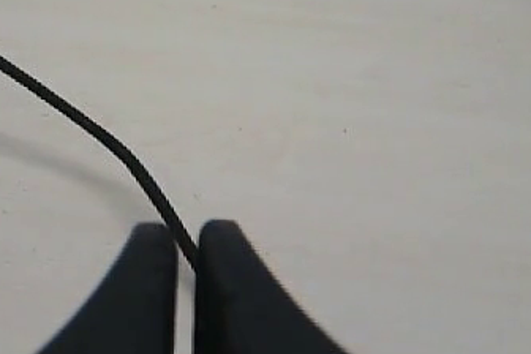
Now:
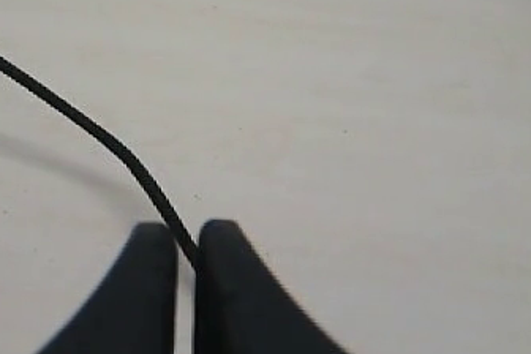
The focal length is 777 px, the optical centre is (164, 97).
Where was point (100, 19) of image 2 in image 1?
[100, 18]
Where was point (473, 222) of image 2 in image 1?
[473, 221]
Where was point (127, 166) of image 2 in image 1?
[126, 166]
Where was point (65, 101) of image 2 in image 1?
[65, 101]
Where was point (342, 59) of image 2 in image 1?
[342, 58]
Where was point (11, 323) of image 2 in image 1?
[10, 322]
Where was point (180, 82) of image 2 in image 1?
[180, 82]
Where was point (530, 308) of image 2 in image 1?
[530, 308]
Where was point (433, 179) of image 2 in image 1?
[434, 178]
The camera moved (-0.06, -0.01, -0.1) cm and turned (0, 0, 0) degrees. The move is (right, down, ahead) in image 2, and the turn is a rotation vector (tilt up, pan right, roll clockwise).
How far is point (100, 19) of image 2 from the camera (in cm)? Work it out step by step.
Match in image 1: (100, 18)
Lens distortion: small
Without the rotation = (100, 18) rotated by (0, 0, 0) degrees = (100, 18)
Disparity in y = 18 - 19 = -1 px, too small to triangulate
Estimated depth ≈ 53.8 cm
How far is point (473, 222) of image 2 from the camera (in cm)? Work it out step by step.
Match in image 1: (473, 221)
Lens distortion: small
Without the rotation = (473, 221) rotated by (0, 0, 0) degrees = (473, 221)
Disparity in y = 221 - 222 = -1 px, too small to triangulate
Estimated depth ≈ 41.7 cm
